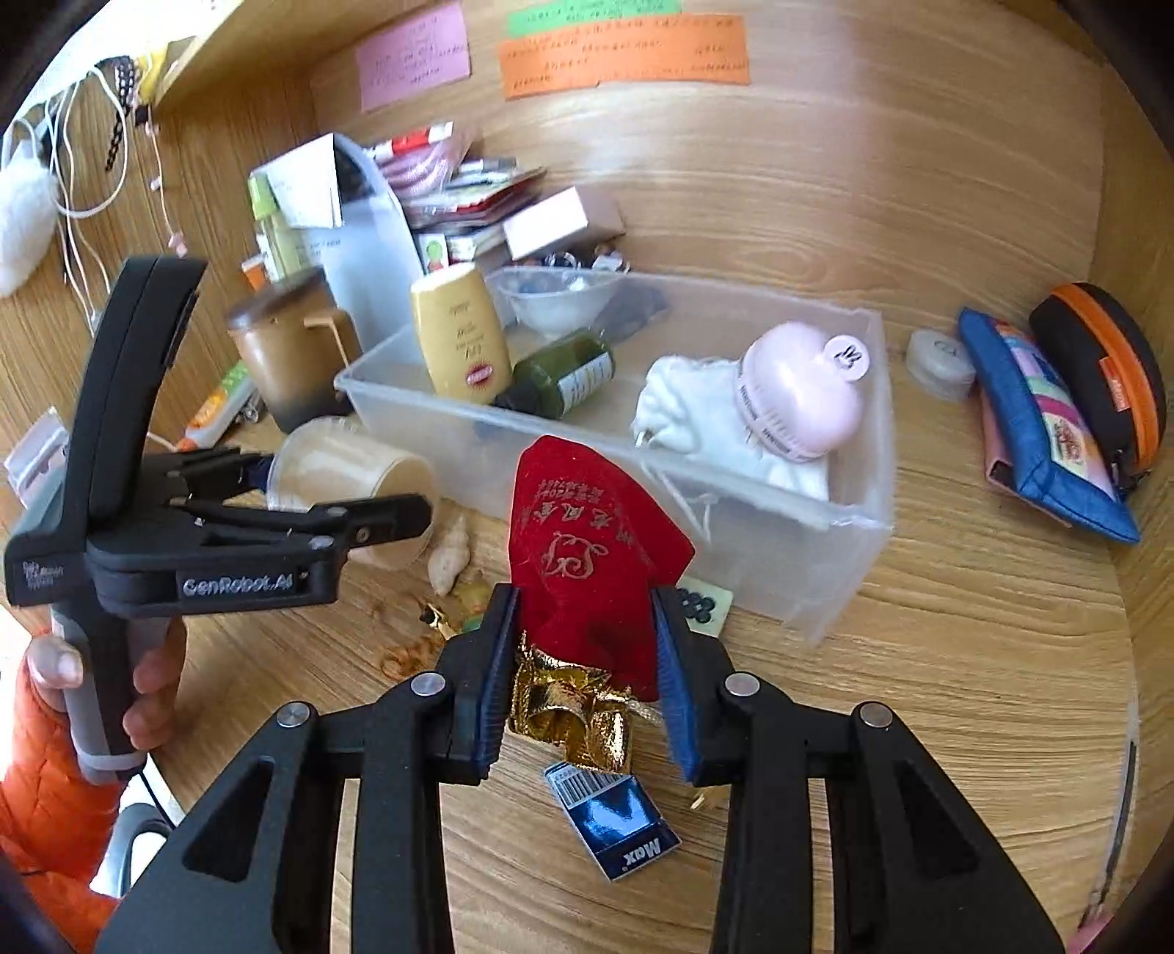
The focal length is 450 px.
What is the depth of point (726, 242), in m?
0.315
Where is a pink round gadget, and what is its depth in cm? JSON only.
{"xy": [800, 402], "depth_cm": 16.7}
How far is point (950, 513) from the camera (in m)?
0.190
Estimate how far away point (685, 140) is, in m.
0.267
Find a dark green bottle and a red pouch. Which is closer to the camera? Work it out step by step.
Dark green bottle: pixel (564, 372), depth ≈ 25.0 cm
Red pouch: pixel (593, 541), depth ≈ 11.0 cm
Comparison: 11.0 < 25.0
Answer: red pouch
